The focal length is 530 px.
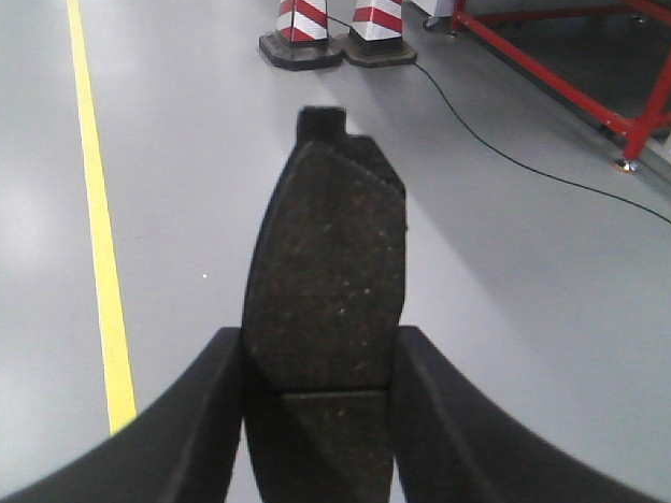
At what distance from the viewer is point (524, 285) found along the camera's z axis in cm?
157.6

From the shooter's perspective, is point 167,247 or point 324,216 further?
point 167,247

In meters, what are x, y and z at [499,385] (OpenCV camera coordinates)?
(0.397, 0.324, 1.320)

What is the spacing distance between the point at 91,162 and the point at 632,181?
77.66 inches

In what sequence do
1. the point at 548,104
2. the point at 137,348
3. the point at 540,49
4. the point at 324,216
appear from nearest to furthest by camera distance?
the point at 324,216 → the point at 137,348 → the point at 548,104 → the point at 540,49

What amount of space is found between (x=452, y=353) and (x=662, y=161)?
136.0 cm

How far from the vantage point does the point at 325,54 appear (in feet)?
8.187

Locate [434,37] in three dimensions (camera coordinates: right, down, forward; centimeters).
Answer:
(55.1, -119.3, 292.6)

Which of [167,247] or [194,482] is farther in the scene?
[167,247]

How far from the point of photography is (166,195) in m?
1.719

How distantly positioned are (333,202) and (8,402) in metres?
1.314

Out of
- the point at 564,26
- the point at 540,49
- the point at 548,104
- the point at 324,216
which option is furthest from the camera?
the point at 564,26

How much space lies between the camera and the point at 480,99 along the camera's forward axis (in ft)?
7.924

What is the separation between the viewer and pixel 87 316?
1.347 meters

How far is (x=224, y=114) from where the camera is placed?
2.123 metres

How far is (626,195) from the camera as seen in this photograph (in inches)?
77.16

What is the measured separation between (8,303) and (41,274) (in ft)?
0.375

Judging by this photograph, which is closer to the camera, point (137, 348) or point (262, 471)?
point (262, 471)

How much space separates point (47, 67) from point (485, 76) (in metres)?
2.022

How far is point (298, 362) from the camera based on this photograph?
4.77 inches

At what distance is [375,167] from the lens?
109 millimetres

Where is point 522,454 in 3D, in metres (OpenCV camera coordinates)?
(0.025, 0.027, 0.075)

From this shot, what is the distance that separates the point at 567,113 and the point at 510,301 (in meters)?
1.268
